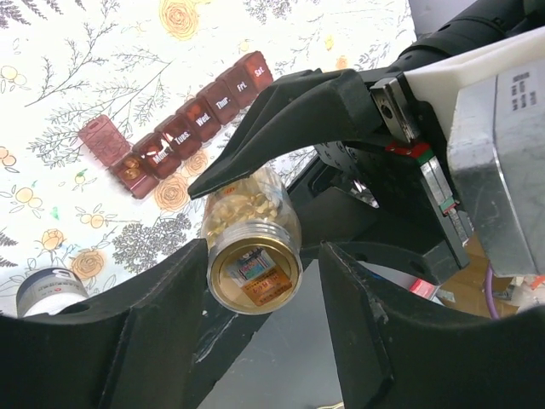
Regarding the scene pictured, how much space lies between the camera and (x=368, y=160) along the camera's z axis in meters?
0.151

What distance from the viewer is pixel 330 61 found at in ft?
1.487

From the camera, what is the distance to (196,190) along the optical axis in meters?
0.188

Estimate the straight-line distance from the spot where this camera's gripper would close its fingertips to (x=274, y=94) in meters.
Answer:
0.081

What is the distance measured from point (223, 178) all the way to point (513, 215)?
0.128 m

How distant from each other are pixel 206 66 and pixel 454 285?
2.130 metres

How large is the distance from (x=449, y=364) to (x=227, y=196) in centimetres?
13.3

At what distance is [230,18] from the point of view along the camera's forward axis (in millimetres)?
350

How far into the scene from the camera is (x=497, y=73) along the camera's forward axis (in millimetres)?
87

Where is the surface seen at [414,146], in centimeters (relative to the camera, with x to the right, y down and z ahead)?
(5.5, -2.2, 12.3)

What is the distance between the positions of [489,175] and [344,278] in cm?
4.9

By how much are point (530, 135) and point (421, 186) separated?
0.205 feet

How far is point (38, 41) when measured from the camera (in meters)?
0.256

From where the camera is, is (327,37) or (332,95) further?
(327,37)

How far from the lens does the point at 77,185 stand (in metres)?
0.294

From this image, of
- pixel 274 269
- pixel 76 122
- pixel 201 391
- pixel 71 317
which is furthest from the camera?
pixel 201 391

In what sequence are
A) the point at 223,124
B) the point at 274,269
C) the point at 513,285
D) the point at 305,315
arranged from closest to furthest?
the point at 274,269 < the point at 223,124 < the point at 305,315 < the point at 513,285

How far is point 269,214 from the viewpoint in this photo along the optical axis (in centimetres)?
15.9

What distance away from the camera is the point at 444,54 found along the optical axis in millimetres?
147

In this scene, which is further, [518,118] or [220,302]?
[220,302]

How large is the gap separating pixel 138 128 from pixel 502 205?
0.309 meters

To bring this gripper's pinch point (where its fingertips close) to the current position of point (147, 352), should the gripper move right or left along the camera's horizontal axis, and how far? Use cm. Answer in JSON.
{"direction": "left", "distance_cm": 2.6}

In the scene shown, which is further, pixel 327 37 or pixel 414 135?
pixel 327 37

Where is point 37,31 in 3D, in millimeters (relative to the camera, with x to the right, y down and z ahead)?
(-177, -135, 255)

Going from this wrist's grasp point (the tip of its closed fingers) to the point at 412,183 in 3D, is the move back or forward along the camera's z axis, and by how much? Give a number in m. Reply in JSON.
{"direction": "back", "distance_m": 0.020}

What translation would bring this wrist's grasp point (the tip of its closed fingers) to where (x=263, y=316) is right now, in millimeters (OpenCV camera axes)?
(-2, 137, 326)

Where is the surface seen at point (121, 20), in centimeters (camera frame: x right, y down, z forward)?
(-12.6, -16.3, 28.8)
